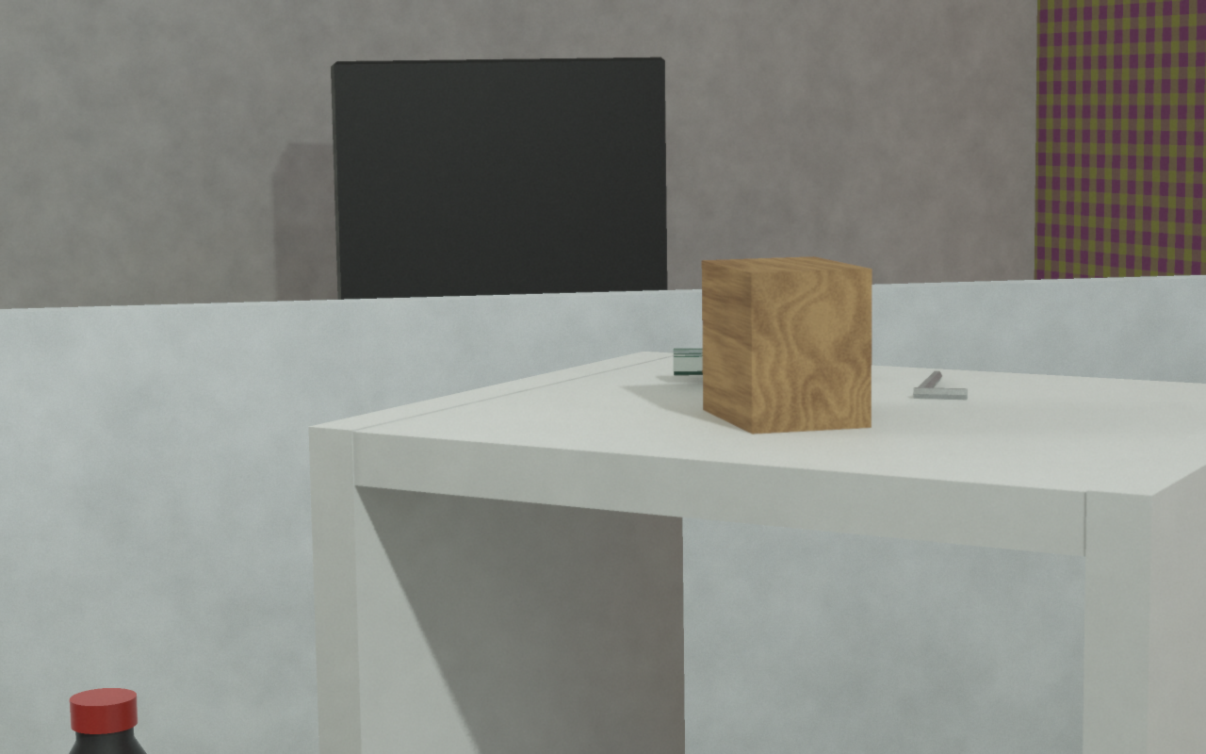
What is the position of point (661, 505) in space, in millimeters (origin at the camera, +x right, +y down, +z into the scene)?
(17, 37, 625)

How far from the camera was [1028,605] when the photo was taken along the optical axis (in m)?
1.273

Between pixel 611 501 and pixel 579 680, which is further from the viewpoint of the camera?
pixel 579 680

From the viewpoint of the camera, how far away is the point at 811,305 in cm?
66.1

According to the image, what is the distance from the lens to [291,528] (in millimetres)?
1204

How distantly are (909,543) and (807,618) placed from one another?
0.242 feet

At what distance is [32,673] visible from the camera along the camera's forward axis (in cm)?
119.3

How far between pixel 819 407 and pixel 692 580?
585 mm

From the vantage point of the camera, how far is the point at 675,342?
122.2cm

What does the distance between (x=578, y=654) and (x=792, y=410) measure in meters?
0.183

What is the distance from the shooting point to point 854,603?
125.7 cm

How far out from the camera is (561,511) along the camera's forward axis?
79.1cm

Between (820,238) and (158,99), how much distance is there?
3.834 feet

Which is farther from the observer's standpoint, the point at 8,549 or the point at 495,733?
the point at 8,549

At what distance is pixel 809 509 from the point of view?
0.601m

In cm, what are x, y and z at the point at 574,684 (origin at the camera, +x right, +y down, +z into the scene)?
(-1.1, 11.4, 80.5)

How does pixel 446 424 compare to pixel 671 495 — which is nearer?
pixel 671 495
